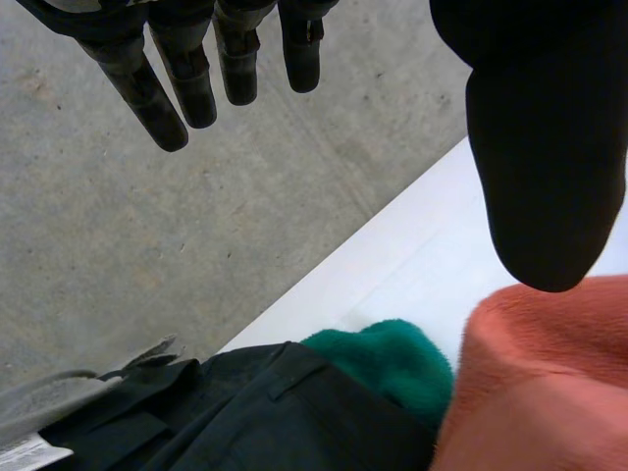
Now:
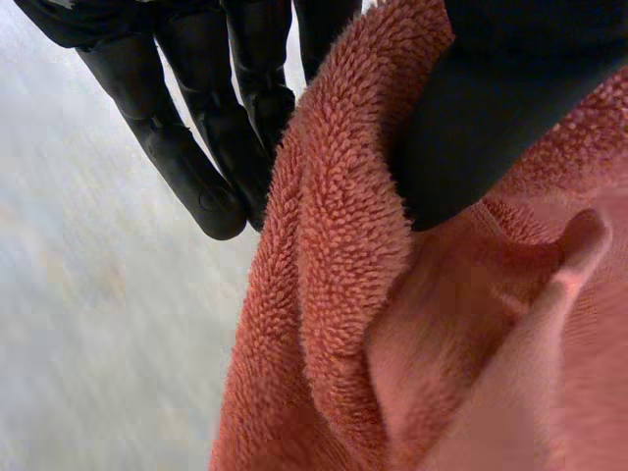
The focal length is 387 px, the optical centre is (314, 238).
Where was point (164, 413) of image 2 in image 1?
[128, 217]
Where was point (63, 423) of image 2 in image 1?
[31, 233]
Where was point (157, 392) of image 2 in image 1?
[116, 198]
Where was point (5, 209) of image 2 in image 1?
out of view
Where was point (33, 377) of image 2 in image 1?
out of view
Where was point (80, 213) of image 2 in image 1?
out of view
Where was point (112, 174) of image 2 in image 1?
out of view
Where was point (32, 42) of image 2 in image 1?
out of view
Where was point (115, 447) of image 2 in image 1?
[89, 250]
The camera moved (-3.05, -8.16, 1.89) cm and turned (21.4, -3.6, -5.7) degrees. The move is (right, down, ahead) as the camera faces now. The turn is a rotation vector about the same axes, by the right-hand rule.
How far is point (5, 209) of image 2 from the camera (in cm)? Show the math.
Same point in image 1: out of view, so can't triangulate
Estimated depth: about 47.1 cm
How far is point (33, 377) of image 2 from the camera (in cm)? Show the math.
Same point in image 1: out of view, so can't triangulate
Estimated depth: about 45.3 cm
